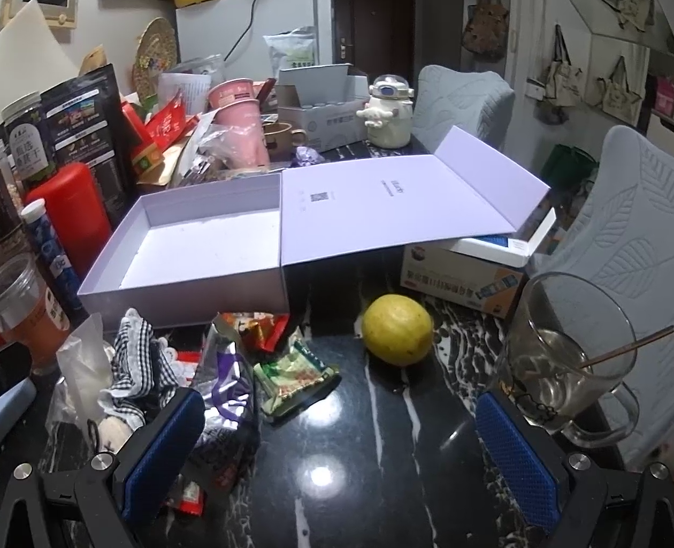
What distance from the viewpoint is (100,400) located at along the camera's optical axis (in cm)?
17.1

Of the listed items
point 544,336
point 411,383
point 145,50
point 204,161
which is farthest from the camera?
point 145,50

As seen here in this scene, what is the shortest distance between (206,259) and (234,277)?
131mm

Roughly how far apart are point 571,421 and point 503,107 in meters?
0.507

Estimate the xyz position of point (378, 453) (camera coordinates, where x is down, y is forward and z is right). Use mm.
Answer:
(126, 207, 30)

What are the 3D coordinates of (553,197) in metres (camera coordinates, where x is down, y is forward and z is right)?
(-0.510, 1.735, 1.375)

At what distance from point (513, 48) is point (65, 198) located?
2106 millimetres

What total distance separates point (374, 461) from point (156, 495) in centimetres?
17.3

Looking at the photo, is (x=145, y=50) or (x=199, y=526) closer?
(x=199, y=526)

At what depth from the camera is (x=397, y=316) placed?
242mm

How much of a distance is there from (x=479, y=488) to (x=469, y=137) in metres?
0.397

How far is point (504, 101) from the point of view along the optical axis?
46.1 centimetres

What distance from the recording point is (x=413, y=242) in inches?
11.07

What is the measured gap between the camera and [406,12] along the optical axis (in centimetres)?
281.8

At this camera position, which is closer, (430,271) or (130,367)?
(130,367)

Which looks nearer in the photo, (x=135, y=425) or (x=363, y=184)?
(x=135, y=425)

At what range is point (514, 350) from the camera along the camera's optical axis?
173 mm

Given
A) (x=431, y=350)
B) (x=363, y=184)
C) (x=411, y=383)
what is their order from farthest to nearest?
(x=363, y=184)
(x=431, y=350)
(x=411, y=383)

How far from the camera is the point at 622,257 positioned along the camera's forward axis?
38.5cm

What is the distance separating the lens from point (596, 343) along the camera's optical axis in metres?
0.171

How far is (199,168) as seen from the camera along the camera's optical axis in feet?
1.463

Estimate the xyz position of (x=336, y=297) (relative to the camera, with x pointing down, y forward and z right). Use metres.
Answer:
(0.024, 0.333, -0.001)

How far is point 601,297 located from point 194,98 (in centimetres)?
68.2
